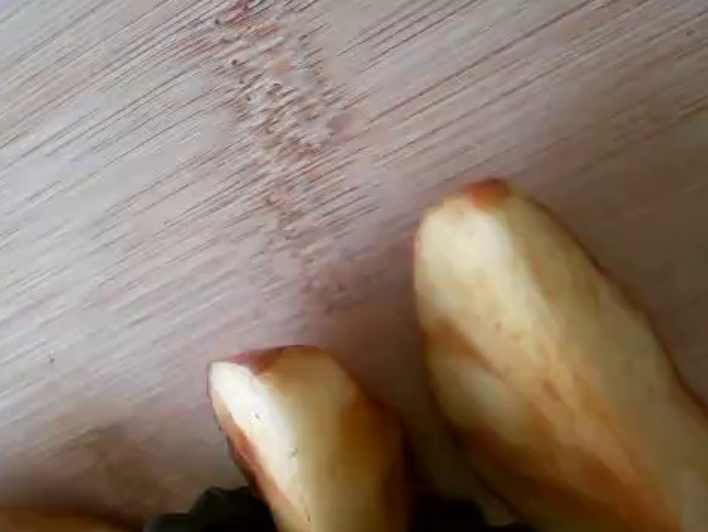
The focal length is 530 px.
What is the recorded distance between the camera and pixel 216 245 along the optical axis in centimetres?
11.3

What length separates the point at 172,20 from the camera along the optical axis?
0.343 feet

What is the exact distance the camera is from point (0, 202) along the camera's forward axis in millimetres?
110

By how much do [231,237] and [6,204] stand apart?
52 mm

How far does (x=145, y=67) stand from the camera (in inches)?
4.17

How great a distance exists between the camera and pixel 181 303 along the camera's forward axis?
11.5cm

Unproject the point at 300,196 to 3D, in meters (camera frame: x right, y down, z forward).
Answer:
(-0.011, -0.015, 0.112)

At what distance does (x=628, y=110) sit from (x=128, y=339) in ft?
0.373

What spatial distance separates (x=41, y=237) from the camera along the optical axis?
0.112 meters

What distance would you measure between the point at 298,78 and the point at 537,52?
0.045 metres

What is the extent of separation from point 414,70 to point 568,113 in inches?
1.20

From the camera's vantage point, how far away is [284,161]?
11.0cm

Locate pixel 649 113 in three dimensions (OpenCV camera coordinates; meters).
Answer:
(0.055, -0.028, 0.110)

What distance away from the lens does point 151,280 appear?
114 millimetres

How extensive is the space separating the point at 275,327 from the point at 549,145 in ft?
0.217

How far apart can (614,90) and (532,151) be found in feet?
0.057

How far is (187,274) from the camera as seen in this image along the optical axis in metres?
0.114

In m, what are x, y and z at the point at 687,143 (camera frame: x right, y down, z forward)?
(0.062, -0.023, 0.112)
